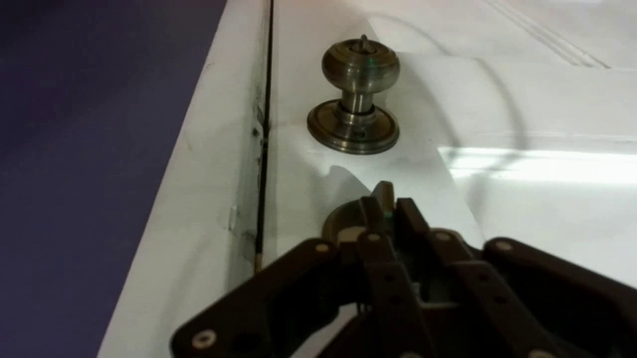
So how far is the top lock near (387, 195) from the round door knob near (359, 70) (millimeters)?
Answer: It's about 95 mm.
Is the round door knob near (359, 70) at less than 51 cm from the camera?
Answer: Yes.
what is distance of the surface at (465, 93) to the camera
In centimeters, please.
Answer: 34.4 cm or so.
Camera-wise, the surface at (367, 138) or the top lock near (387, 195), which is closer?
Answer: The top lock near (387, 195), I think.
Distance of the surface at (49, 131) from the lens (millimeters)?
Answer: Maybe 232 mm.
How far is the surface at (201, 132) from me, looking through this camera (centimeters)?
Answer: Roughly 21.7 cm from the viewpoint.
